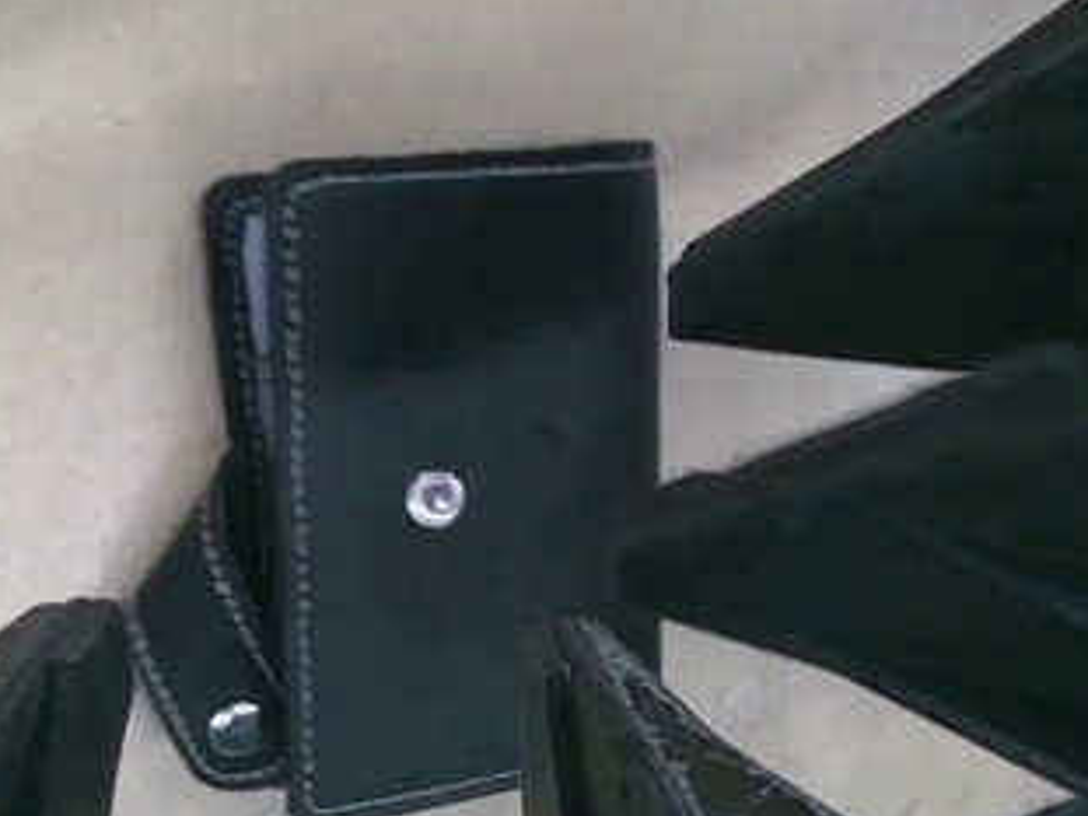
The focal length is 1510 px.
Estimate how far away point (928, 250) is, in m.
0.199
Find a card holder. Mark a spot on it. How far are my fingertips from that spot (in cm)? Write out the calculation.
Where the fingertips would meet: pixel (316, 639), depth ≈ 14.8 cm
Card holder: pixel (432, 281), depth ≈ 22.7 cm
Ahead = object depth − fingertip depth = 22.7 − 14.8 = 7.9 cm
Right of the fingertips ≈ 1.3 cm
Down from the fingertips ≈ -4.1 cm
Distance = √(ahead² + right² + down²) = √(7.9² + 1.3² + (-4.1)²) = 9.0 cm
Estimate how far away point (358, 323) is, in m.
0.224
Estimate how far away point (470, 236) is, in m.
0.227
